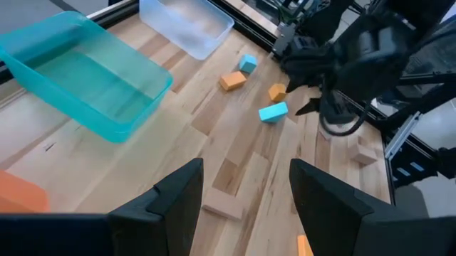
Q1. If the gripper wants to line up with the pale orange block seen at (221, 203), which way should it move laterally?
A1. left

Q2. Relative to the teal block seen at (271, 113), is the gripper on the left side? Return a boolean.
A2. true

Q3. Which direction in the image, down or up, should the teal block seen at (271, 113) be moved toward the pale orange block seen at (221, 203)?
A3. down

